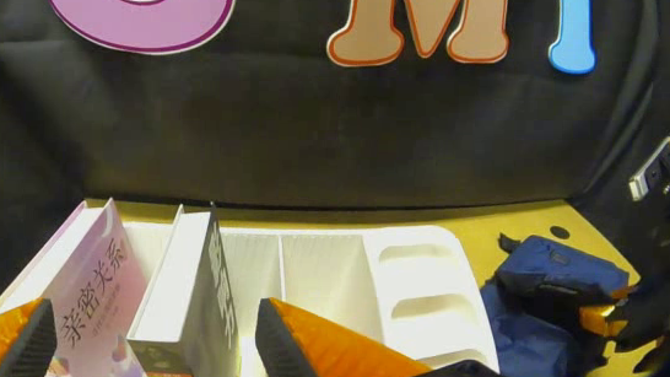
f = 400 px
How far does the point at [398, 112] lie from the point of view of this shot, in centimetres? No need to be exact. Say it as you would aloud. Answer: Fifty-nine centimetres.
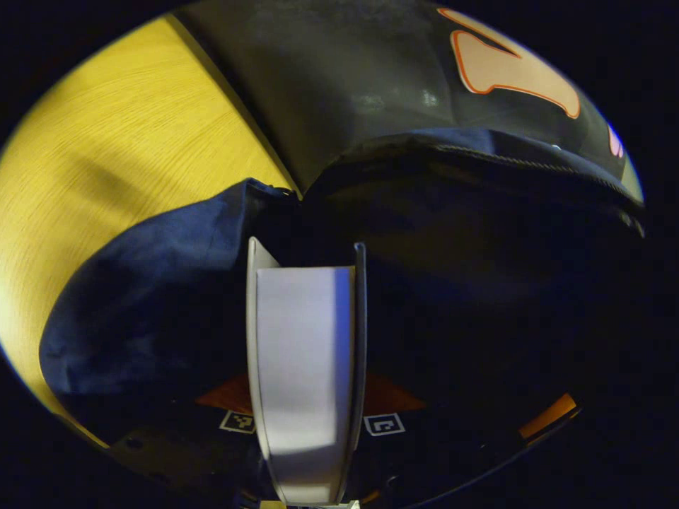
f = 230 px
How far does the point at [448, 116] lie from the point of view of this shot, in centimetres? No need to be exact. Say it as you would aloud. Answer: Twenty-two centimetres.
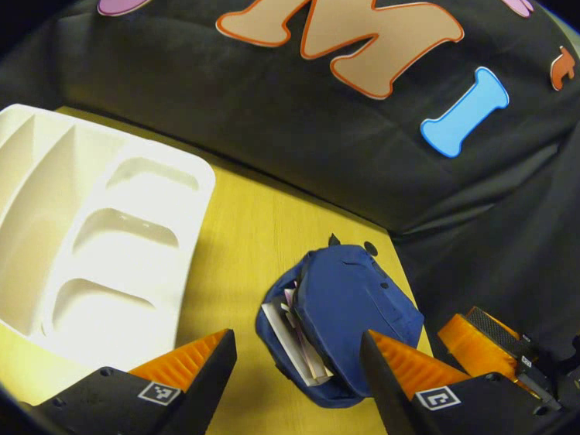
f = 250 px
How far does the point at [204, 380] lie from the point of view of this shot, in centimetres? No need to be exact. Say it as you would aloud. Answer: Eight centimetres.
